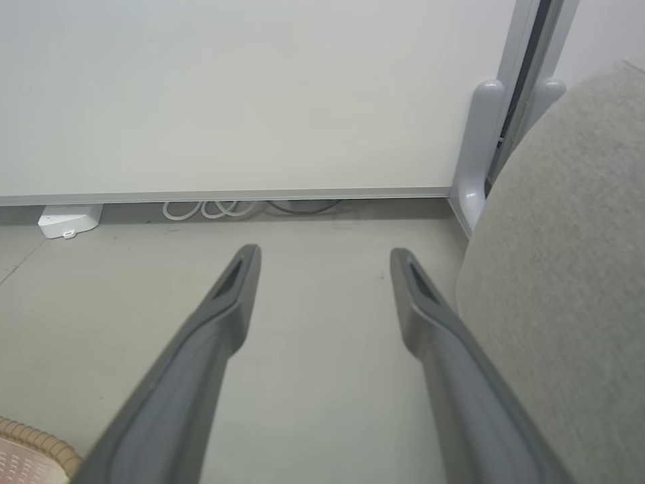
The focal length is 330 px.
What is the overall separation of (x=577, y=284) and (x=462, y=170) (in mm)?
388

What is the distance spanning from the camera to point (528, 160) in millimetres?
209

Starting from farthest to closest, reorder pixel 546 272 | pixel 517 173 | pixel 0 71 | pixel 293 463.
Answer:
pixel 0 71 → pixel 293 463 → pixel 517 173 → pixel 546 272

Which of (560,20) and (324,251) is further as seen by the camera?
(324,251)

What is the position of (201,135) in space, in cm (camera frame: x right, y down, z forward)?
(-17.5, -15.4, 47.6)

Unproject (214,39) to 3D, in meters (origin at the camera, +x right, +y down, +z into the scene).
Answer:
(-0.130, -0.244, 0.392)

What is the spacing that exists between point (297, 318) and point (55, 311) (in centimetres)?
35.0

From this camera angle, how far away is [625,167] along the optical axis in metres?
0.133

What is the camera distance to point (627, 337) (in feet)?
0.378

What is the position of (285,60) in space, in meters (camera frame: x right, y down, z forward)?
(-0.046, -0.225, 0.406)

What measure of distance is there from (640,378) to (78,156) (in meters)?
0.652

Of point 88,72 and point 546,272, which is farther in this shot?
point 88,72

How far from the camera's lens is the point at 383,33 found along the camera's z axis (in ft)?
1.257

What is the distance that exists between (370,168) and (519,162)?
0.969 ft

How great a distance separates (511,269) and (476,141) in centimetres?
32.4

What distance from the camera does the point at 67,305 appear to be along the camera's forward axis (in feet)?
1.558

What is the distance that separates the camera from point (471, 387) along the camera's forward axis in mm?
63

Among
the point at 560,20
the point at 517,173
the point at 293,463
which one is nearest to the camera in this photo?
the point at 517,173

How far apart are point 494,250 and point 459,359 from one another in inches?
7.50

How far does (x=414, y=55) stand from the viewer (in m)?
0.398

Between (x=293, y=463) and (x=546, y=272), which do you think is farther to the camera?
(x=293, y=463)

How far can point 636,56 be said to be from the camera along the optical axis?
0.170m

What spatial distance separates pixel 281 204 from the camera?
641 mm
